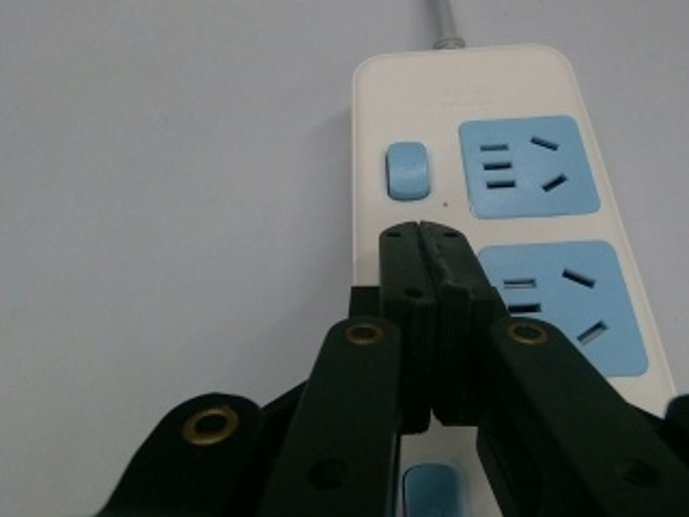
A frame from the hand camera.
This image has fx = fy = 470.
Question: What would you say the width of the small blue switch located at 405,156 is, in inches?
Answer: 0.5 in.

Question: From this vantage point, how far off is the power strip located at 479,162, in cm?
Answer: 13.1 cm.

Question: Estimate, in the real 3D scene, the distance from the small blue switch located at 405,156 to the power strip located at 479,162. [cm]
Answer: 2.1 cm.

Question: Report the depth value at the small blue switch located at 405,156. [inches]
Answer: 5.1 in.

